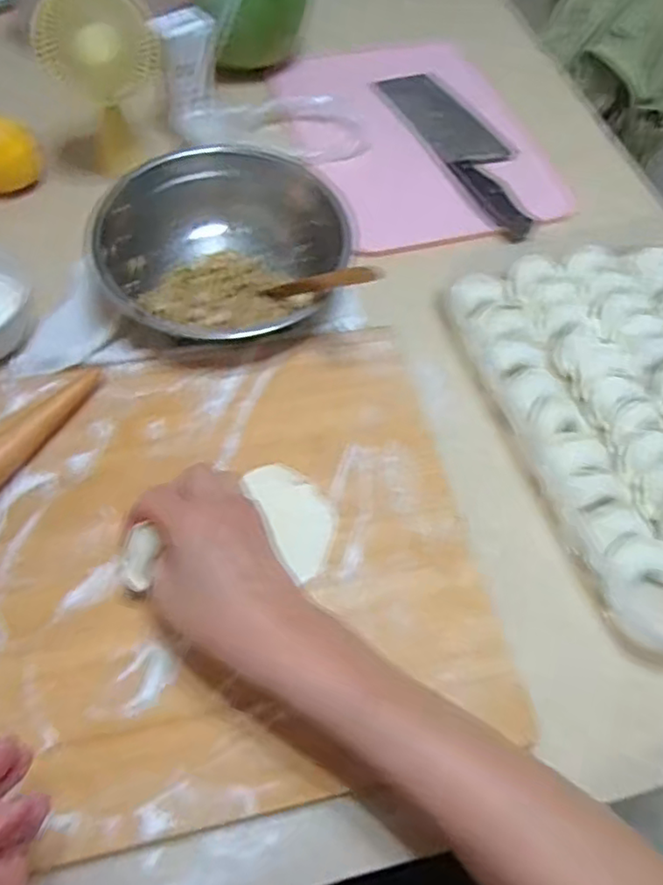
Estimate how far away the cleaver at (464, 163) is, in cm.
68.3
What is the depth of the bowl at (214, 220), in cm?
52.9
